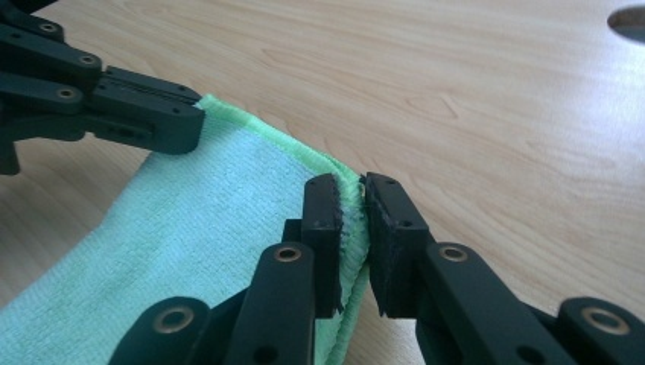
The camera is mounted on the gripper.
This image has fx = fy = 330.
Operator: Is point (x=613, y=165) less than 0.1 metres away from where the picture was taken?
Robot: no
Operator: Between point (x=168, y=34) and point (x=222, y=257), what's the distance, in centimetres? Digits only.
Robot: 27.1
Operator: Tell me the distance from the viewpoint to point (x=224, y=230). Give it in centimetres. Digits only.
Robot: 11.2
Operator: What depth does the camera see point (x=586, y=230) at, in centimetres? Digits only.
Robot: 13.7
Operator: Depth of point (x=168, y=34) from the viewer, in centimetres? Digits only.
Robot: 29.8
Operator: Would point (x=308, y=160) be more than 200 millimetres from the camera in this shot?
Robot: no
